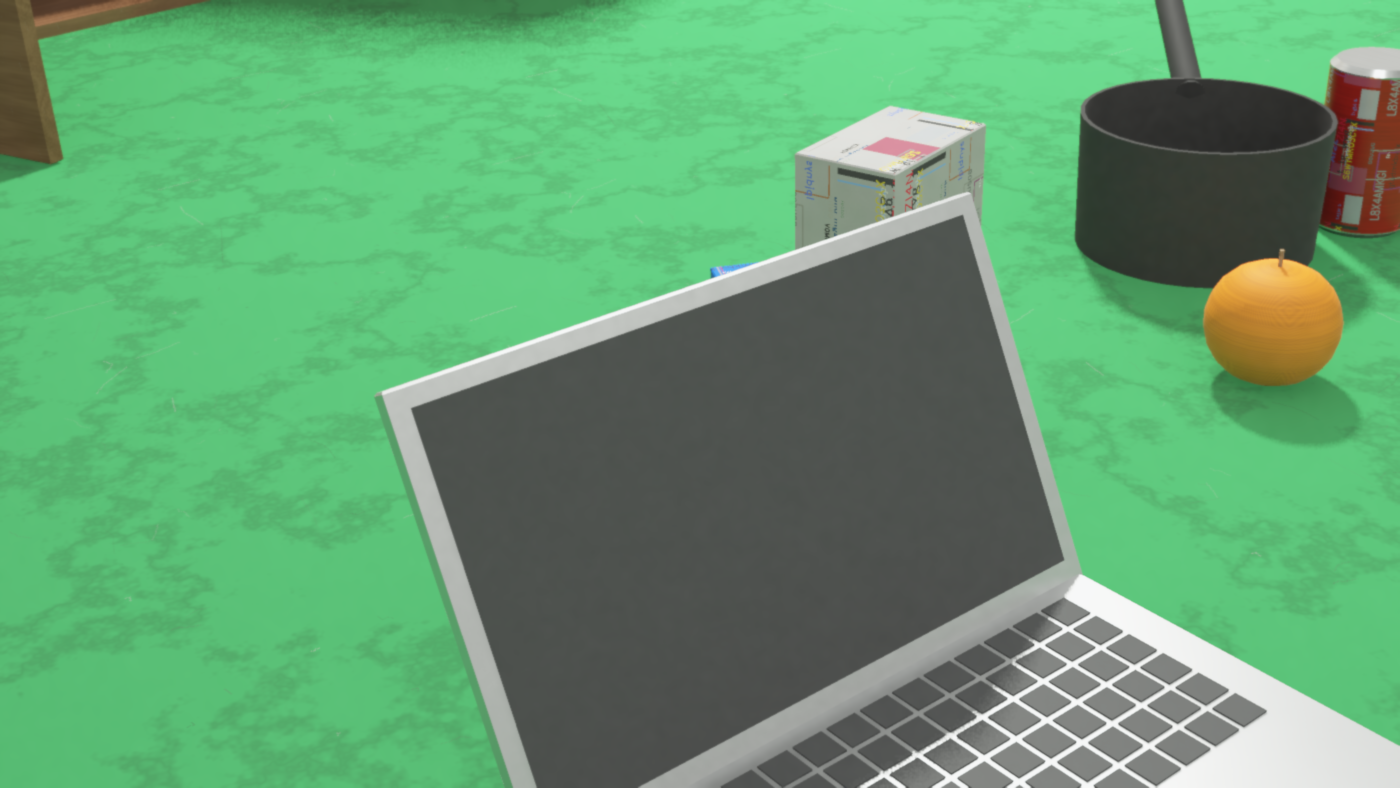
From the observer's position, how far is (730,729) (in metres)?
0.69

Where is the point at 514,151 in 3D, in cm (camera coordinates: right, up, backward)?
(-15.7, 20.5, -142.0)

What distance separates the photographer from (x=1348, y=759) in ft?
2.23

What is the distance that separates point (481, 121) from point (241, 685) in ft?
2.69

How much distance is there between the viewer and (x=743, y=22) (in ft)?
5.80

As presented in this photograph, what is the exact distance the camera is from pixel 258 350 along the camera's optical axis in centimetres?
108.5

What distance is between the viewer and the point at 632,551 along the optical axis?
67.2 cm

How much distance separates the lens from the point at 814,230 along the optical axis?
0.90 metres

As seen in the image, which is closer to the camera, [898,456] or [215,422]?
[898,456]

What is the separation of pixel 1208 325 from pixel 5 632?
2.220 ft

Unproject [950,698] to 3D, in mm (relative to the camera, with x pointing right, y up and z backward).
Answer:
(107, -131, -721)

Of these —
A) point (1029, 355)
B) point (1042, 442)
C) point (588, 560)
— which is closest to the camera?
point (588, 560)

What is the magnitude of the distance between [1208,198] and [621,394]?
22.45 inches

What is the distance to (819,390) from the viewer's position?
729mm

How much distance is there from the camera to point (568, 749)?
25.55 inches

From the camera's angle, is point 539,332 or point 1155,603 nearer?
point 1155,603

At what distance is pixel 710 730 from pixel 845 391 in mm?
159

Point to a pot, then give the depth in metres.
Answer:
(1193, 192), 1.096 metres
